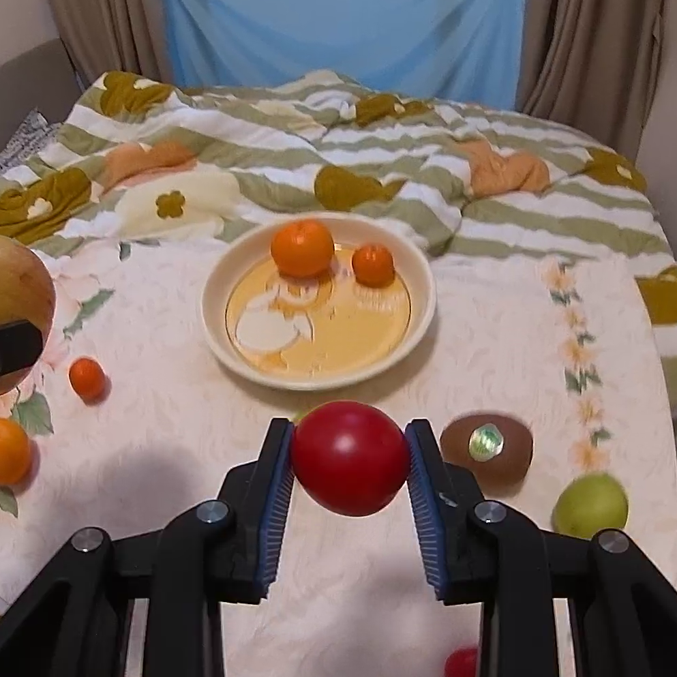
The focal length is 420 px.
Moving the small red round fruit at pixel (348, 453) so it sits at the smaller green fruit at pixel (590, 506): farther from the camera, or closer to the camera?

farther

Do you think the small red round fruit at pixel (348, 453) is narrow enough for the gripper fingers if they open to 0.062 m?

yes

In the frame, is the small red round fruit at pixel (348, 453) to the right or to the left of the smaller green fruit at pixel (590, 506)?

left

